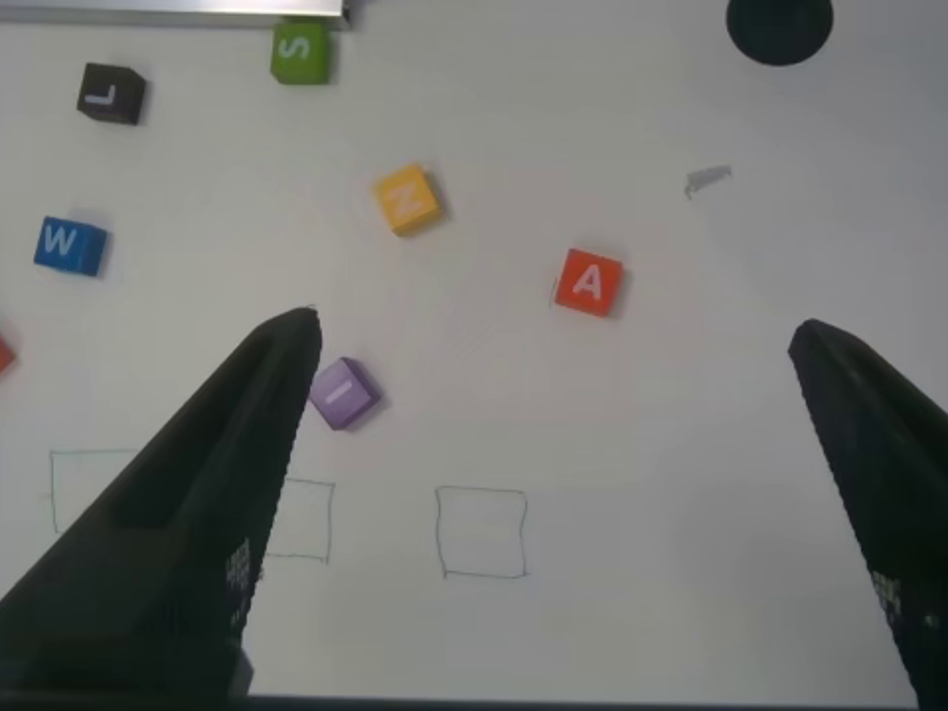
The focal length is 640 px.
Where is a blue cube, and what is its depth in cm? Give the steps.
Location: (72, 239)
Edge pixels: (65, 269), (76, 223)
Span in pixels = sqrt((76 - 65)^2 + (269 - 223)^2) = 47 px
Real span ≈ 2.8 cm
Depth = focal length * real span / span in pixels = 640 * 2.8 / 47 = 38.1 cm
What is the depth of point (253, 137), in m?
0.39
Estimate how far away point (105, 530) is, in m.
0.08
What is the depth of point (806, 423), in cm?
34.6
